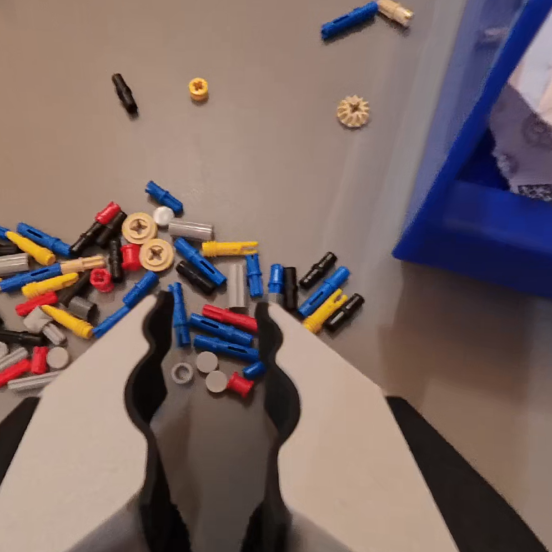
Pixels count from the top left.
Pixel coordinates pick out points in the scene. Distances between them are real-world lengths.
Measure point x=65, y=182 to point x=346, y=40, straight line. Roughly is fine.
13 centimeters

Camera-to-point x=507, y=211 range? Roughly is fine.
13 centimeters

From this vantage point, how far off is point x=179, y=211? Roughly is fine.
18 centimeters

